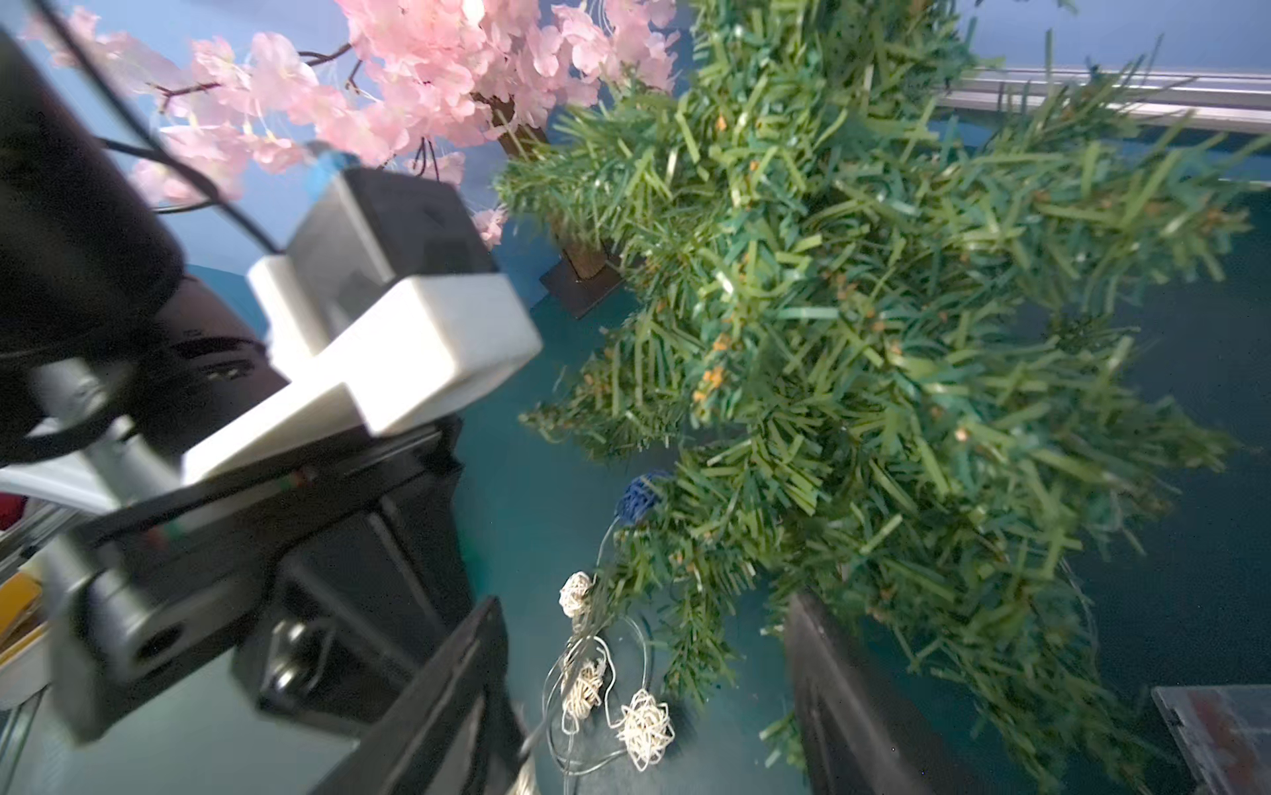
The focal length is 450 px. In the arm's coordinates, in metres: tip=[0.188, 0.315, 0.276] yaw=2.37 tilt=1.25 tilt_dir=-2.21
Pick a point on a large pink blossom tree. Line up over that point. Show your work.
Large pink blossom tree: at (465, 70)
Where the gripper would land: (792, 763)
Offset right in the image: about -0.148 m
Offset up in the image: about 0.421 m
Image right, in the arm's axes = (cos(yaw), sin(yaw)) = (cos(2.37), sin(2.37)) = (-0.717, 0.697)
Image up, in the arm's axes = (-sin(yaw), cos(yaw)) = (-0.697, -0.717)
Move = offset right * image right + offset up * image up = -0.148 * (-0.717, 0.697) + 0.421 * (-0.697, -0.717) = (-0.187, -0.405) m
Goal = tip + move = (0.188, 0.315) + (-0.187, -0.405) = (0.001, -0.090) m
Length of the move = sqrt((-0.187)^2 + (-0.405)^2) = 0.446 m
Lined up already (within 0.02 m)? 0.446 >= 0.02, so no
